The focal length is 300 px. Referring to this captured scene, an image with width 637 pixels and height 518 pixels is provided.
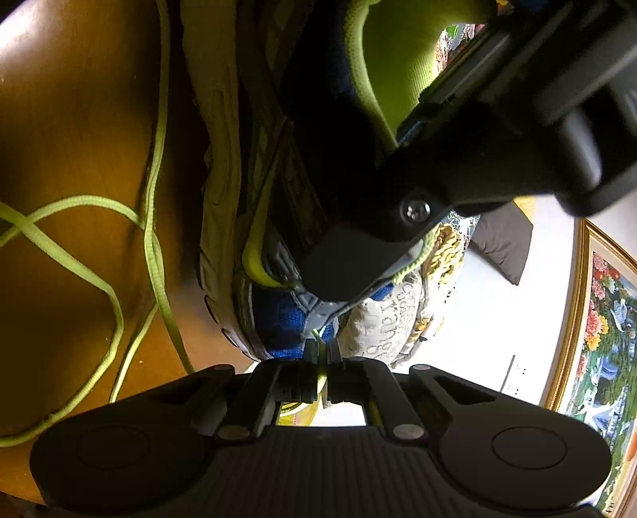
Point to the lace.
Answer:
(151, 247)

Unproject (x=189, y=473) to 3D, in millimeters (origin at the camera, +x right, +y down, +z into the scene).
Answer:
(-23, 35, 40)

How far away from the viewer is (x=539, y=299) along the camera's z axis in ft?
8.687

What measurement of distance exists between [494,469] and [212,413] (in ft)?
0.210

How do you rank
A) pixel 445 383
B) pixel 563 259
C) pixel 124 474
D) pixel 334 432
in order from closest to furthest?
pixel 124 474, pixel 334 432, pixel 445 383, pixel 563 259

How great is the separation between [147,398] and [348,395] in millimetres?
66

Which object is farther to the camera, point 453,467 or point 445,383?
point 445,383

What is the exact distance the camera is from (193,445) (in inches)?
1.88

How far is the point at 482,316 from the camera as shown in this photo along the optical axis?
241.3cm

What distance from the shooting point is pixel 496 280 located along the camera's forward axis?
96.47 inches

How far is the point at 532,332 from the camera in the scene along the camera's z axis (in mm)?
2615

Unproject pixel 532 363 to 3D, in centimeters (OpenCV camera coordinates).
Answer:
(237.2, 98.8, 263.3)

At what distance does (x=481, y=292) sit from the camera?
7.884 ft

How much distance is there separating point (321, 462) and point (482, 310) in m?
2.790

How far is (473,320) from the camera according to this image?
238.7 cm

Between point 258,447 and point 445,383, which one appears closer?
point 258,447

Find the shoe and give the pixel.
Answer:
[278,318]

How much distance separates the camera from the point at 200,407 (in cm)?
6.2

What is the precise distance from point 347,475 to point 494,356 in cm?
304.3

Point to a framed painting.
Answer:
(597, 326)
